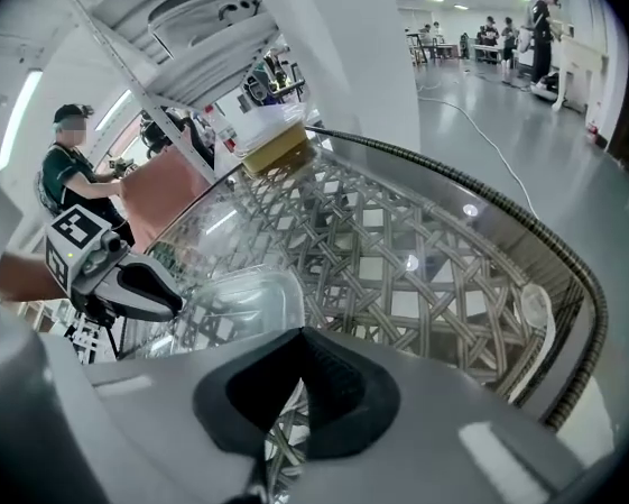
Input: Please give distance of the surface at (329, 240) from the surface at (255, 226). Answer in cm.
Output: 12.7 cm
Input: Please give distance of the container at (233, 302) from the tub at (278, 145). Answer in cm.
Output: 30.7 cm
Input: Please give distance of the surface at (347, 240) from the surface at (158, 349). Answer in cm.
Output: 32.0 cm
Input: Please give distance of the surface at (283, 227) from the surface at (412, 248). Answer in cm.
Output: 15.3 cm
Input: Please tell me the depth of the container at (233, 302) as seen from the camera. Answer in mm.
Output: 183 mm
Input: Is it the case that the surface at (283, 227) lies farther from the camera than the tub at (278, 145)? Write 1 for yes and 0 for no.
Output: 0
